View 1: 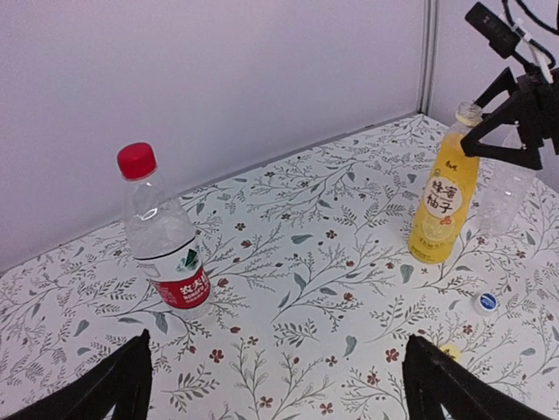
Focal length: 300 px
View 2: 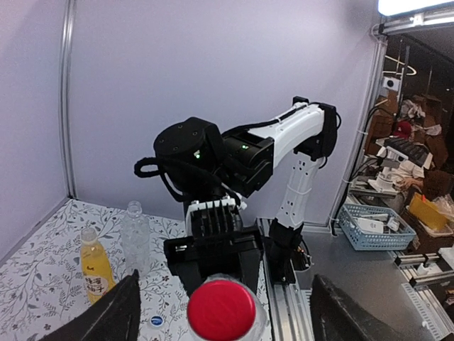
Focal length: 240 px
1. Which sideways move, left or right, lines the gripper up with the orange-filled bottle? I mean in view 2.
left
